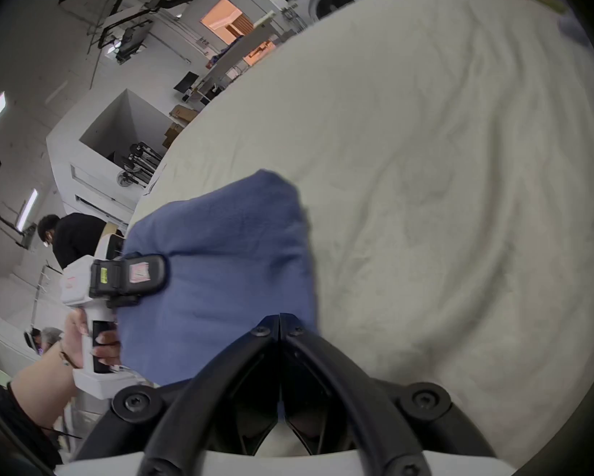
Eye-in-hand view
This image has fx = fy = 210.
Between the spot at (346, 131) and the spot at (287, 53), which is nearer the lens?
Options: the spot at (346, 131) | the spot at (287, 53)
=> the spot at (346, 131)
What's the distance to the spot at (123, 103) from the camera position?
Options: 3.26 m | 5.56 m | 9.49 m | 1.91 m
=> 3.26 m
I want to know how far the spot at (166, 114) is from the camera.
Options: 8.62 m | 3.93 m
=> 3.93 m
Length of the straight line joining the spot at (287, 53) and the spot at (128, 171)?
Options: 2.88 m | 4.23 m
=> 4.23 m
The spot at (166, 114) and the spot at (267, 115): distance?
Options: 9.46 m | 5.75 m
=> 5.75 m
